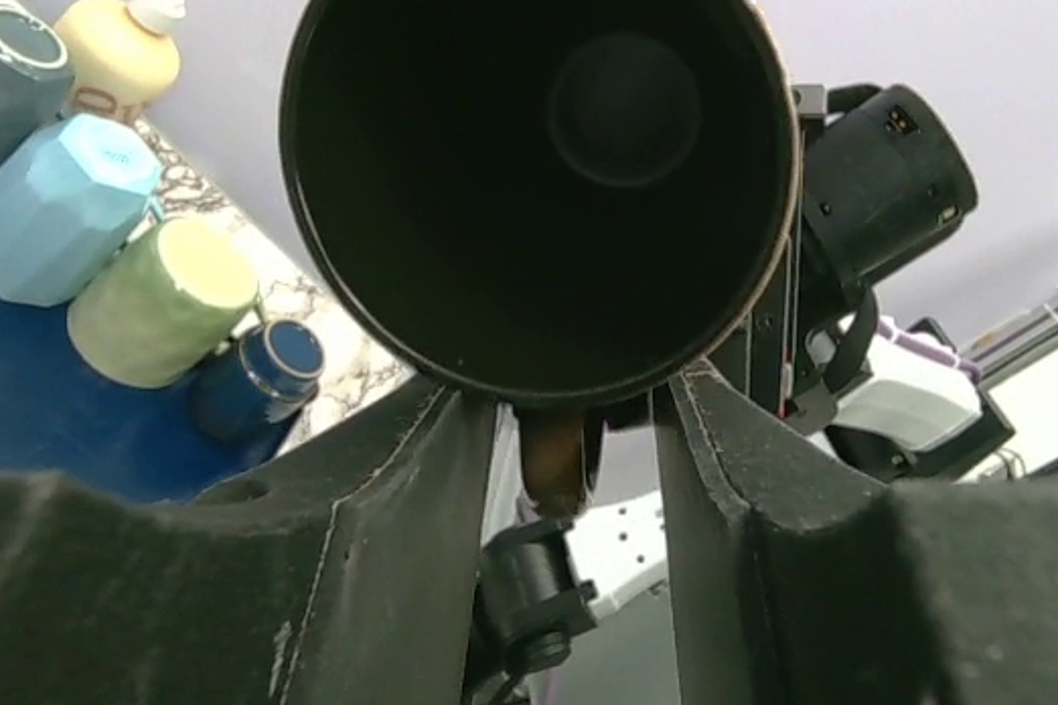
Which way should a virtual pan shift the view, left or right, so that the dark mug drifts toward the edge? right
Were the blue tray at pixel column 31, row 408 exchanged with an item placed at the very middle of the picture, in which direction, right or left, would the blue tray at pixel column 31, row 408 be carried? right
If this image were projected onto a see-through screen, is the dark mug on the left or right for viewers behind the screen? right
